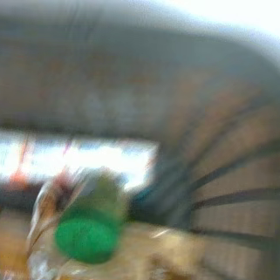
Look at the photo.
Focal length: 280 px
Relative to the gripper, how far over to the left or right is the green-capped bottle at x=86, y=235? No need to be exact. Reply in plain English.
The TCP must translate sideways to align with the green-capped bottle at x=86, y=235, by 62mm to the left.
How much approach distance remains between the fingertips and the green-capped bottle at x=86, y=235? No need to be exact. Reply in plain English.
Measured along the approach axis, the fingertips are short of the green-capped bottle at x=86, y=235 by 158mm.
